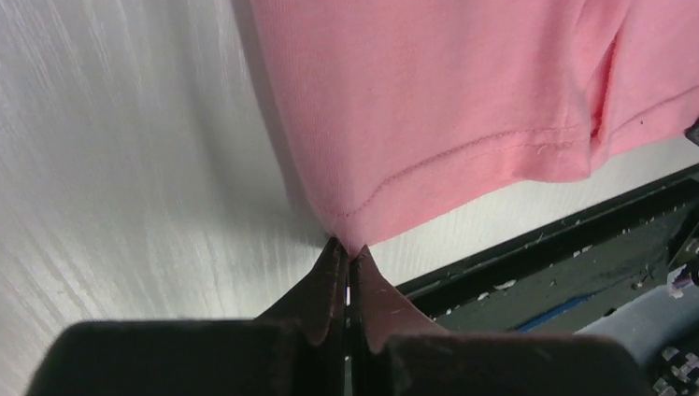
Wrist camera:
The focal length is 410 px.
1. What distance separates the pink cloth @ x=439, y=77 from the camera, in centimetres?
12.3 centimetres.
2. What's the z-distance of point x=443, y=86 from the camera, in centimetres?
12.6 centimetres.
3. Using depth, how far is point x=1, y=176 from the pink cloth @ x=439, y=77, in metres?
0.115 metres.
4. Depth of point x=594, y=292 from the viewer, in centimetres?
30.9 centimetres.
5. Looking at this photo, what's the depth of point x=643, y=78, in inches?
6.6 inches.
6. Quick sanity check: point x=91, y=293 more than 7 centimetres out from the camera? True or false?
True.
